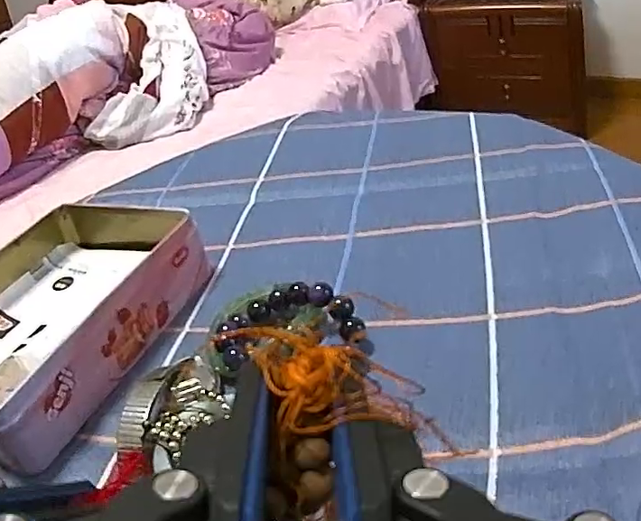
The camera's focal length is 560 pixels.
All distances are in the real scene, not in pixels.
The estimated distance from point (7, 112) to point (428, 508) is 114.3 centimetres.
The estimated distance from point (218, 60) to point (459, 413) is 120.6 centimetres.
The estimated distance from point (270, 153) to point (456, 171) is 18.0 centimetres.
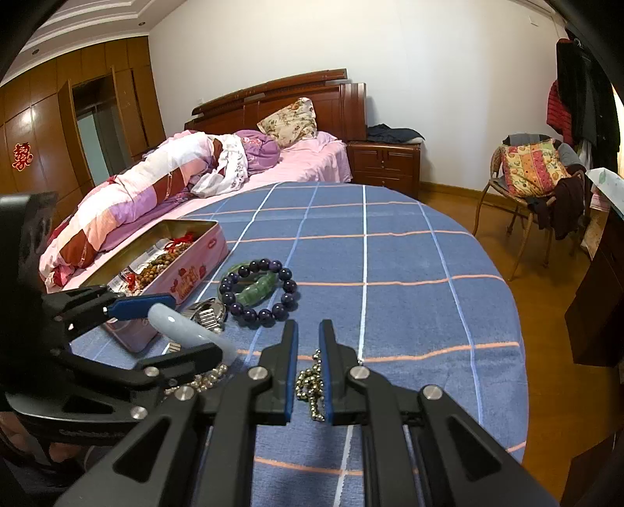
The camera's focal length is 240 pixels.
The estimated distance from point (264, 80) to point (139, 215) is 180.2 centimetres.
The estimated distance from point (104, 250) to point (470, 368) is 119.1 centimetres.
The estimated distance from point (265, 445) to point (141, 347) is 17.1 centimetres.
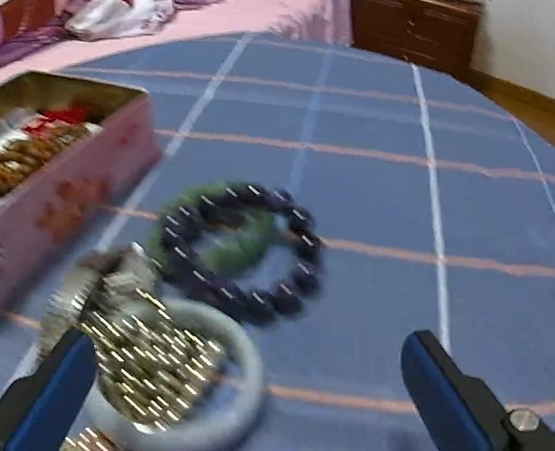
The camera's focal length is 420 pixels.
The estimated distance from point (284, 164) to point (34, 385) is 22.3 centimetres.
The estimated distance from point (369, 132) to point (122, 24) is 85.0 centimetres.
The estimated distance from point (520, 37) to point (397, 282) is 200.8 centimetres.
